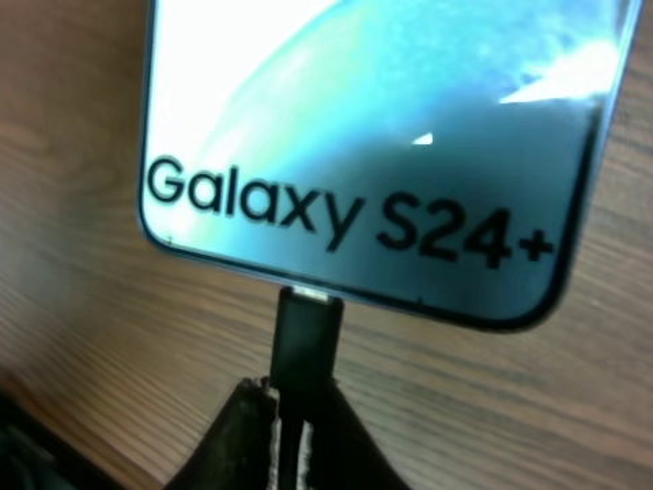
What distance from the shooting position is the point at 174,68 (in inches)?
3.06

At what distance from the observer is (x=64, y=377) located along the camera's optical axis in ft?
1.064

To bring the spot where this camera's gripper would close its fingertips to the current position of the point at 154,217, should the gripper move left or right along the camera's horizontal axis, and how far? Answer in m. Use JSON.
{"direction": "left", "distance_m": 0.027}

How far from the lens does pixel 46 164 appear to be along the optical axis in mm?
326

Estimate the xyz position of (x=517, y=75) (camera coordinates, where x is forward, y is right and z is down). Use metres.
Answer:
(0.069, 0.029, -0.026)

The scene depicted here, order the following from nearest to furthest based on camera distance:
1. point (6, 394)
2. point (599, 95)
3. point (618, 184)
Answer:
point (599, 95) < point (618, 184) < point (6, 394)

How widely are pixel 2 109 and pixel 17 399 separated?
0.774 ft

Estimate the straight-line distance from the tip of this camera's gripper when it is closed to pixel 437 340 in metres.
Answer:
0.168

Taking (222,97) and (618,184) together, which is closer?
(222,97)

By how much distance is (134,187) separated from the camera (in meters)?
0.303

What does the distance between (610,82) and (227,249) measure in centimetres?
6.7

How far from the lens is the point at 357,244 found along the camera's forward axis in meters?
0.076

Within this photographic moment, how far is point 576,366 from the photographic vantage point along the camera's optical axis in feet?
0.754

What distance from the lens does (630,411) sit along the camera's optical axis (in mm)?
224

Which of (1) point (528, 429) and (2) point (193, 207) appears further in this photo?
(1) point (528, 429)

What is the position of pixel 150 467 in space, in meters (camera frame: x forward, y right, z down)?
(0.304, -0.125, 0.158)

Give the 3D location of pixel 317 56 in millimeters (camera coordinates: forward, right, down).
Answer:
(73, -2, -31)

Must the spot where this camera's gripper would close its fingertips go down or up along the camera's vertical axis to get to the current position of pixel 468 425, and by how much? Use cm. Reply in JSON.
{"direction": "down", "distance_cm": 6.3}

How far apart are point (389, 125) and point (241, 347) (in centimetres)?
23.5

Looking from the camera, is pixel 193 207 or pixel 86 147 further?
pixel 86 147

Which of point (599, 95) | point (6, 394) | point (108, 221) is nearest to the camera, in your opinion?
point (599, 95)

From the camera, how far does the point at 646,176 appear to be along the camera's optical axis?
22.0 centimetres

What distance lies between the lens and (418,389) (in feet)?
0.824

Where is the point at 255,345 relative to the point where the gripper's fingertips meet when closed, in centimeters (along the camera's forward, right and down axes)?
(18.4, -3.9, 2.9)

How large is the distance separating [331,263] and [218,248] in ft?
0.070

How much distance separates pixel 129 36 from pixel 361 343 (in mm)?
264

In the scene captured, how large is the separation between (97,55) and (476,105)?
0.329 m
